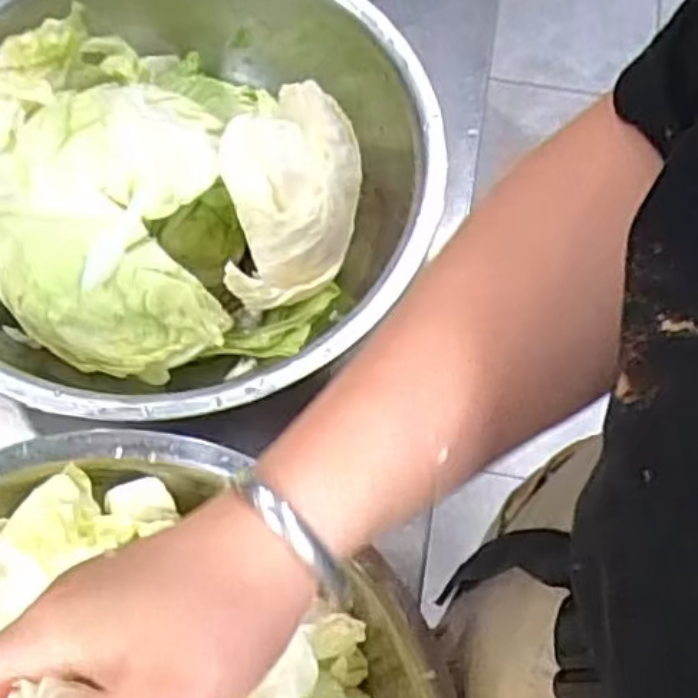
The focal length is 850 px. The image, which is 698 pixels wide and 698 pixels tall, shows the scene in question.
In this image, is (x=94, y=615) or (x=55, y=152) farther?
(x=55, y=152)

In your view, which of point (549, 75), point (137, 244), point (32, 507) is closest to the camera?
point (32, 507)

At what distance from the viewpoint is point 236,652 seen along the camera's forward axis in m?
0.244

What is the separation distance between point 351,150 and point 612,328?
269mm

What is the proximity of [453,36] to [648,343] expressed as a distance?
0.540m

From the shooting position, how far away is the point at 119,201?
475 mm

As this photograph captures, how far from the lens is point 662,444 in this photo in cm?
21.3

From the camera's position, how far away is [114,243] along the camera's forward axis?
1.549 ft

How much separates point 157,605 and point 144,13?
0.502 meters

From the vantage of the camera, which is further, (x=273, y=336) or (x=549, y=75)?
(x=549, y=75)

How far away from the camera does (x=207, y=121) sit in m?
0.522

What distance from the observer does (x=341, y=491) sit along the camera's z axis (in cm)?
27.8

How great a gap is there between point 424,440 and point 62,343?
0.316m

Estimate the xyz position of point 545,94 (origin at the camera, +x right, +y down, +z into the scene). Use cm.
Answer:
(40.8, -53.2, 183.4)

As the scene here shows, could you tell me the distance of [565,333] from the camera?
299 millimetres

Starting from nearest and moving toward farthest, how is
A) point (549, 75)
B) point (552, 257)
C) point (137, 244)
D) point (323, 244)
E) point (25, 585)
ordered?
point (552, 257) → point (25, 585) → point (137, 244) → point (323, 244) → point (549, 75)

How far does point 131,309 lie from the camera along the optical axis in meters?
0.485

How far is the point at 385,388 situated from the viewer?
295 millimetres

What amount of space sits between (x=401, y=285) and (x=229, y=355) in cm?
13.8

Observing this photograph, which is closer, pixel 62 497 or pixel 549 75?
pixel 62 497

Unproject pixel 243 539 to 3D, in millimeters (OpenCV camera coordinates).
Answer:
(-33, 59, 259)

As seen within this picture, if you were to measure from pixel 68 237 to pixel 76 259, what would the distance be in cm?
1.3

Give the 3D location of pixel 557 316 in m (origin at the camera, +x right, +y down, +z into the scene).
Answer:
(0.071, -0.011, 0.296)
